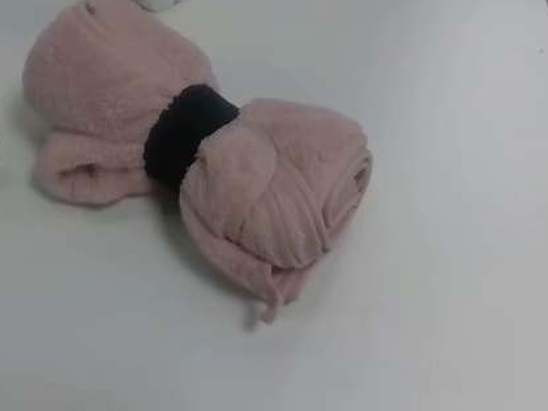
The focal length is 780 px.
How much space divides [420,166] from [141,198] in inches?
6.45

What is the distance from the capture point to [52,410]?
1.216ft

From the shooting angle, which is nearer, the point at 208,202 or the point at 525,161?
the point at 208,202

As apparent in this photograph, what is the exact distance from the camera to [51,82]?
0.39 metres

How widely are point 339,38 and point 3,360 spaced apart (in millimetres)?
293

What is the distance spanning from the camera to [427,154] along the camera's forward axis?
47.2cm

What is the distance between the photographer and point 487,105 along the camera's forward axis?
49.6cm

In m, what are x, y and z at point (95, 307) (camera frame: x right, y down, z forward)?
(-0.091, 0.052, 0.402)

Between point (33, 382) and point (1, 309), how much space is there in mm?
44

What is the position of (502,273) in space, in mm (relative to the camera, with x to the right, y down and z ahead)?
(121, 36, 429)

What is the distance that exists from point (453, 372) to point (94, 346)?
6.96 inches

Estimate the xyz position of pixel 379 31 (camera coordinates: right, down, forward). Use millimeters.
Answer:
(70, -116, 529)

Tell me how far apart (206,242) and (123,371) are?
0.07 meters

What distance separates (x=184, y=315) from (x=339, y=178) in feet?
0.35

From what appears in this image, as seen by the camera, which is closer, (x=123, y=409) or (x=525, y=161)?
(x=123, y=409)

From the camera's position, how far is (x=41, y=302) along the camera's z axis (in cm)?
40.2

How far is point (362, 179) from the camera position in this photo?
403 millimetres

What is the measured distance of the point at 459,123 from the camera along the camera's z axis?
487 mm

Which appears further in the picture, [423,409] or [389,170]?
[389,170]

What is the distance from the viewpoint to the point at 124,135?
0.39 metres

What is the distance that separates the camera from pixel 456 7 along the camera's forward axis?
1.791 ft
